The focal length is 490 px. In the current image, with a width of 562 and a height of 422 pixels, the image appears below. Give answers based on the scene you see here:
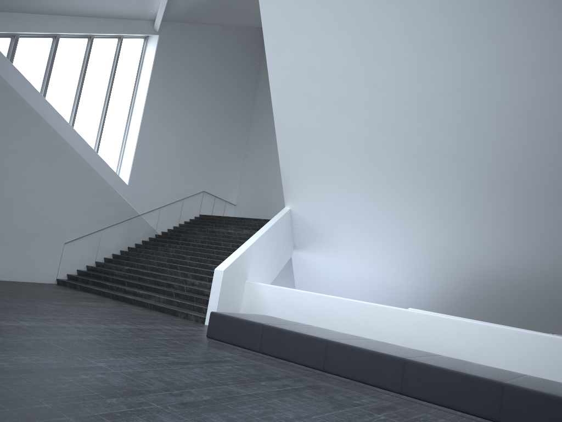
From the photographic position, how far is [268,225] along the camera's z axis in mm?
14715

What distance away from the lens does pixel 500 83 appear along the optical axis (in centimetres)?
897

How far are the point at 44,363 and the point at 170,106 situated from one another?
51.3ft

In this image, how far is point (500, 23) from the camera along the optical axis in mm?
8309

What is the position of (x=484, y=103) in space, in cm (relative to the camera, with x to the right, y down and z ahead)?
(395, -209, 943)

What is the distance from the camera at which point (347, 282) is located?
17.4 metres

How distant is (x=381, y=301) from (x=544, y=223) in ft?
24.1

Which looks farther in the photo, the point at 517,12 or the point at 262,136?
the point at 262,136

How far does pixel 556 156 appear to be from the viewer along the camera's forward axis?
912 centimetres

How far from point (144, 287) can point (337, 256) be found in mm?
6577

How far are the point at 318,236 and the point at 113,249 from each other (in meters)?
7.30

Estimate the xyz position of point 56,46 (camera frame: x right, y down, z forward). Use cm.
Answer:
(-685, -499, 1483)

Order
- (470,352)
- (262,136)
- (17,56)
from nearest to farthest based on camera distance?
(470,352)
(17,56)
(262,136)

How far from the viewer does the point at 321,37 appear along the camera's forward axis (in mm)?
11129

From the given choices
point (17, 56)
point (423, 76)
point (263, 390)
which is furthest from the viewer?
point (17, 56)

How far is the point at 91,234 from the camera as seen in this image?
1627cm

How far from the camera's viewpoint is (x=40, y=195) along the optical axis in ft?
46.7

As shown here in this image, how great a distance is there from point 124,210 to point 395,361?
13705 millimetres

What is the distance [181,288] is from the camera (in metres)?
13.3

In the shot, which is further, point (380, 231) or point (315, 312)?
point (380, 231)

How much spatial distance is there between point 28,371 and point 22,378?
0.29 metres

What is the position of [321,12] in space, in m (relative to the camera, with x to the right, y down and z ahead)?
(0.90, -4.35, 10.69)

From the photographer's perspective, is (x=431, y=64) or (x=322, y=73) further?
(x=322, y=73)
